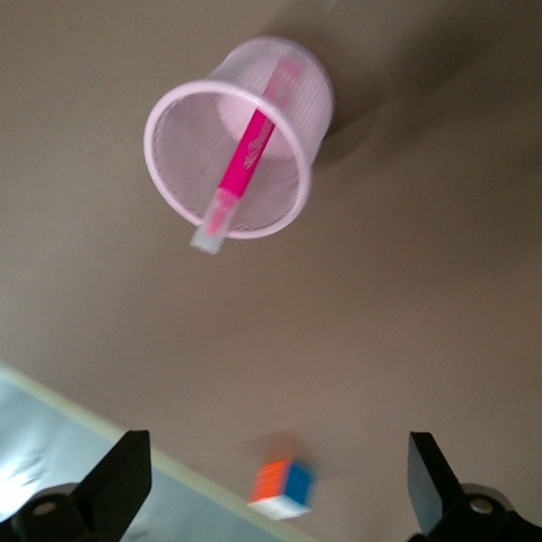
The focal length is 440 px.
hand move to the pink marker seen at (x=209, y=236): 0.046 metres to the left, then 0.077 metres up, then 0.090 metres forward
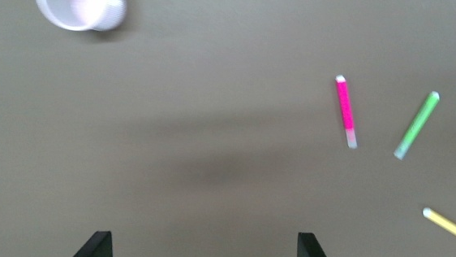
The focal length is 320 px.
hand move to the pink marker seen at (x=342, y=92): 0.213 metres to the right, then 0.078 metres up, then 0.388 metres forward
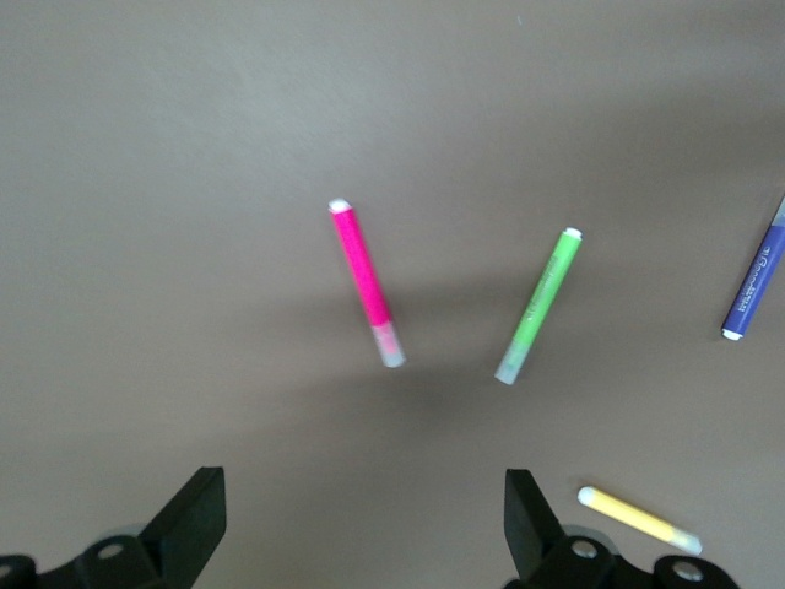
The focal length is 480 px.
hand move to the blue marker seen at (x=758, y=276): 0.305 metres to the right, then 0.062 metres up, then 0.226 metres forward
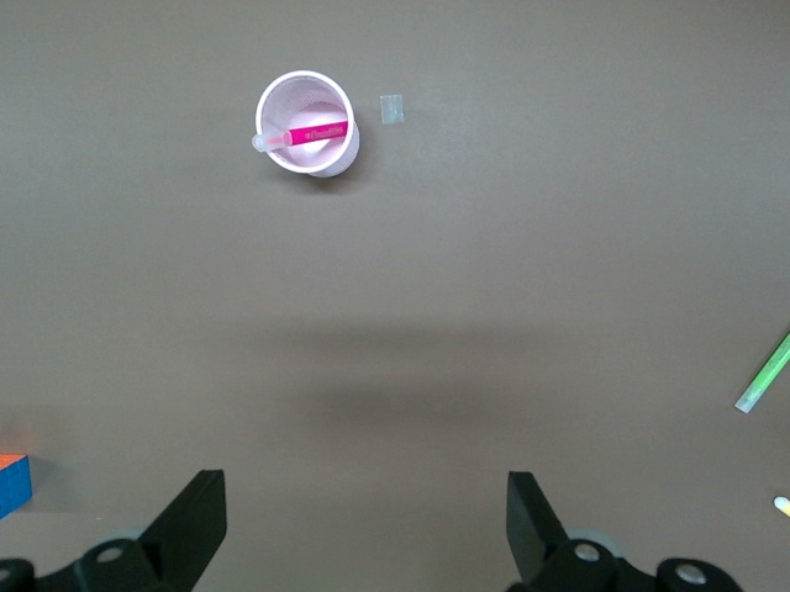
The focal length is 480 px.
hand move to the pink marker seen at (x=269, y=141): 0.107 metres to the left, then 0.183 metres up, then 0.284 metres forward
